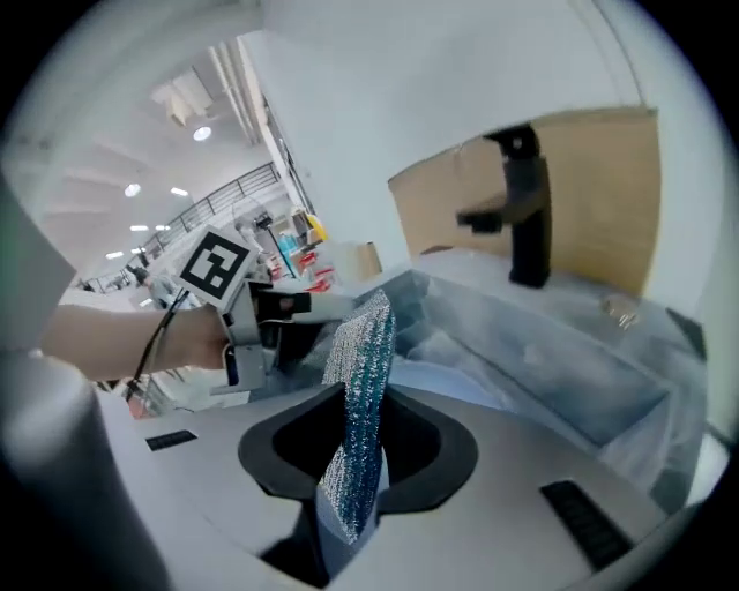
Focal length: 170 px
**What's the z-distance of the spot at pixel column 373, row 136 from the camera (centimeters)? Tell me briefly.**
45.8 centimetres from the camera.

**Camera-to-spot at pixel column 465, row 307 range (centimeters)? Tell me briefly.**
Somewhere near 25.8 centimetres.

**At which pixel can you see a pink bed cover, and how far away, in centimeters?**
I'd need a view that shows the pink bed cover, and this one doesn't.

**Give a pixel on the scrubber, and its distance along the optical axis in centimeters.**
column 360, row 393, 9.0 centimetres

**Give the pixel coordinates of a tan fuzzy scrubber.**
I don't see a tan fuzzy scrubber.

